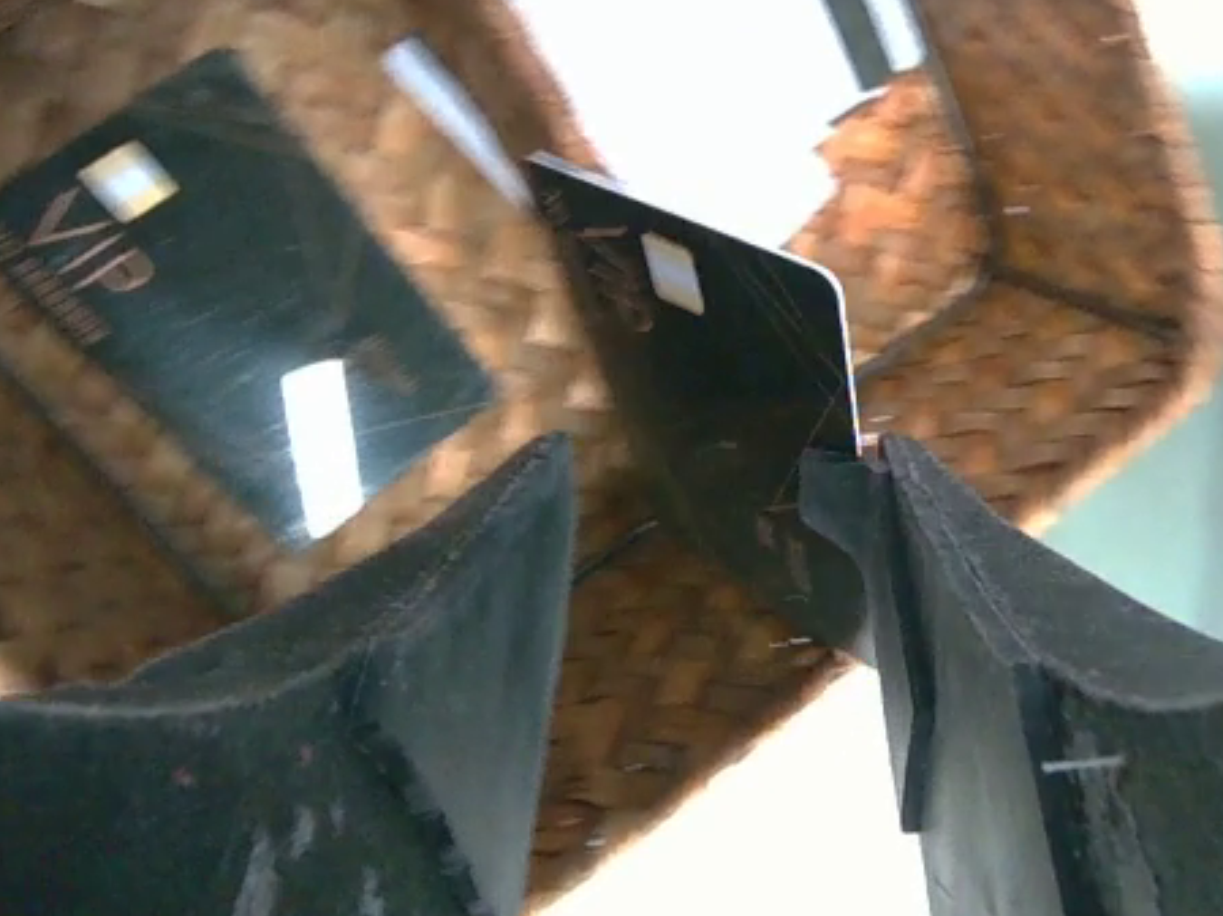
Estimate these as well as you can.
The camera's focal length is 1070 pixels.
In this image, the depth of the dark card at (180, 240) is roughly 19 cm.
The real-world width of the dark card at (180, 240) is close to 5 cm.
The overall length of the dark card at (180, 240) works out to 9 cm.
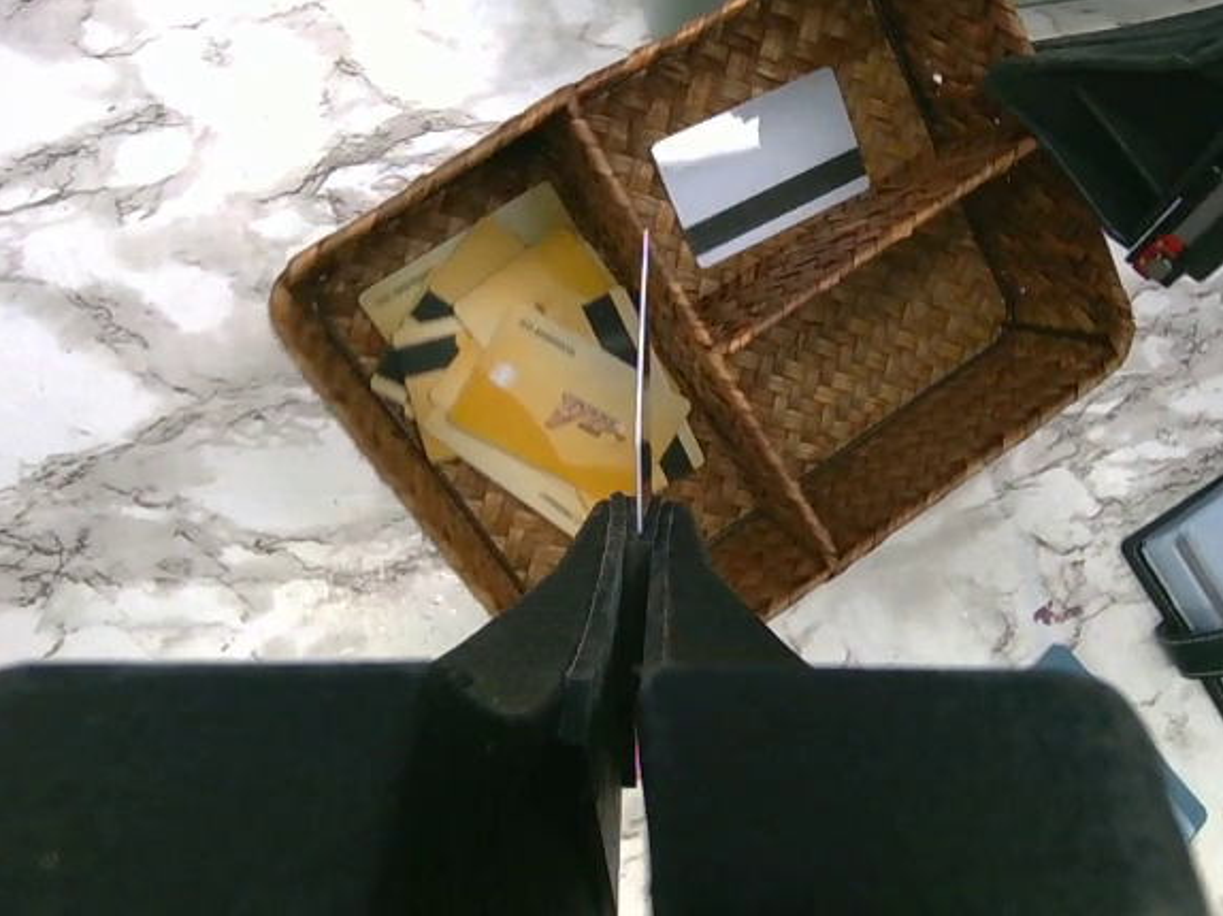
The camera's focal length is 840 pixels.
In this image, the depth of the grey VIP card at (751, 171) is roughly 35 cm.
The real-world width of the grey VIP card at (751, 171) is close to 5 cm.
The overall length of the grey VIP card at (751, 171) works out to 8 cm.
